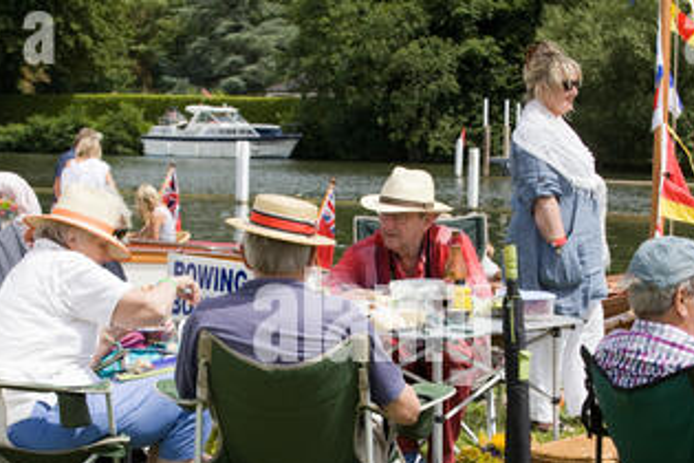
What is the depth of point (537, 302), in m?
5.945
